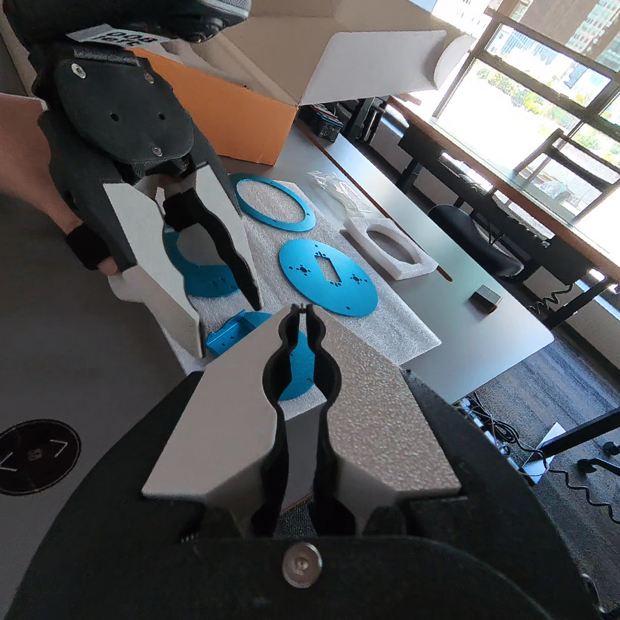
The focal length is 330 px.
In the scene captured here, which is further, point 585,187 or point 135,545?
point 585,187

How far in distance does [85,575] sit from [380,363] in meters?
0.079

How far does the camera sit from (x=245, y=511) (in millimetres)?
67

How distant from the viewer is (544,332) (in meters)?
0.559

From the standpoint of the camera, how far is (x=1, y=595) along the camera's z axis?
0.364ft

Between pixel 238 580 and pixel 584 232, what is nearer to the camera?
pixel 238 580

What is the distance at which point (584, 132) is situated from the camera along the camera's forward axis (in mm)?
2850

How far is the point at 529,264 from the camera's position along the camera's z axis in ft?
5.797

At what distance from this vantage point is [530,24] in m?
3.033

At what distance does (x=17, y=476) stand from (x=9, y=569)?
3.5cm

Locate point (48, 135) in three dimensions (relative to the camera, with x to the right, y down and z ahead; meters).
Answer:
(-0.118, -0.077, 0.155)

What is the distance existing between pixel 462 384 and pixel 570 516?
153.4cm

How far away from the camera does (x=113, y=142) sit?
16.8 cm

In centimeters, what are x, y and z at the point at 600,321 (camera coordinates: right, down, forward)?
(232.4, 11.1, 264.8)

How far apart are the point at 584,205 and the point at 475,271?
1620 millimetres

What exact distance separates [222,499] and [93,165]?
171 mm

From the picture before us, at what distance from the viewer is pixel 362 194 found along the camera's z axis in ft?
2.078

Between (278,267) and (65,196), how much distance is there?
191 millimetres

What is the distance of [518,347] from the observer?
46.7cm

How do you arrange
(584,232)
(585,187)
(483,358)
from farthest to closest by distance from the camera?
(585,187) → (584,232) → (483,358)

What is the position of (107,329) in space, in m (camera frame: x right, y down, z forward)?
(-0.126, 0.014, 0.205)

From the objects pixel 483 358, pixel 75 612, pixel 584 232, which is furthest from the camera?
pixel 584 232

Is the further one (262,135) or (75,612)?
(262,135)
